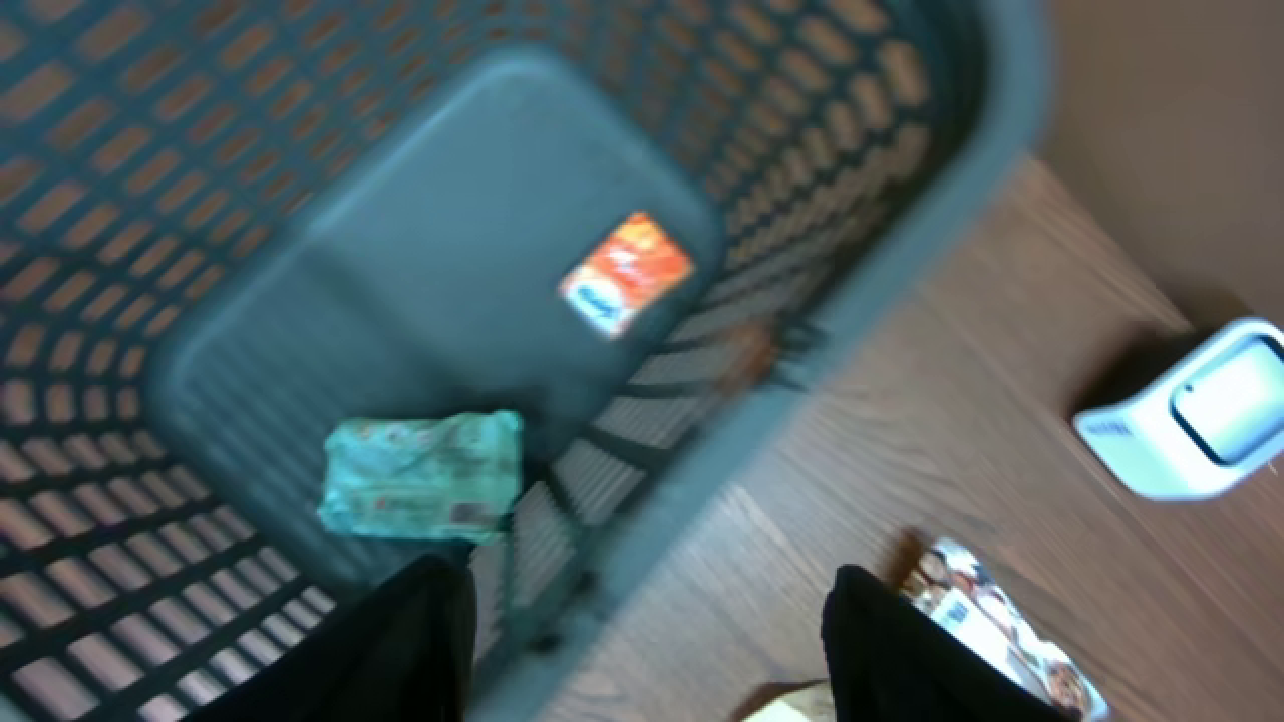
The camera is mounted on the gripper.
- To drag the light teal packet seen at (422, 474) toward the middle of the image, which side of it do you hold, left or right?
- right
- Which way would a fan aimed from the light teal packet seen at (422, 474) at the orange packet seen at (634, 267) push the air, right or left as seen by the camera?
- right
